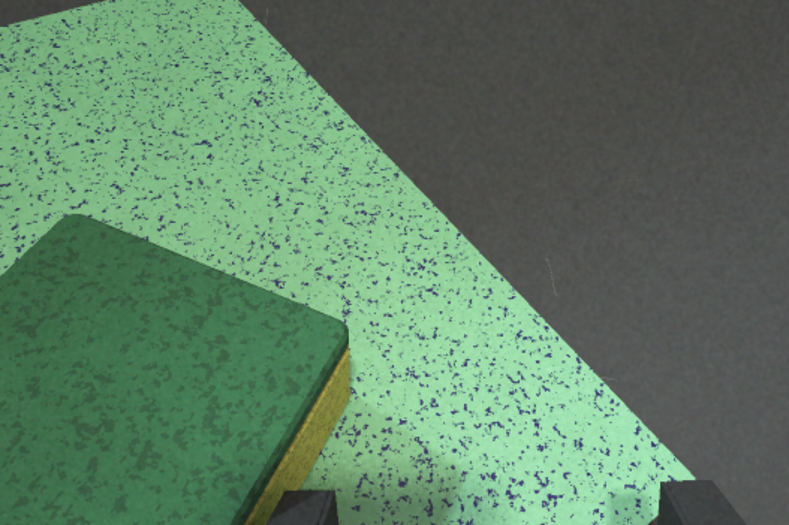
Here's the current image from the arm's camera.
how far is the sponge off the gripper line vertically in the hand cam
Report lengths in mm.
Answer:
19 up
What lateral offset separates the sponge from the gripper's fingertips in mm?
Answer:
69 to the left
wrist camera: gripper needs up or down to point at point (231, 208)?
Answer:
up
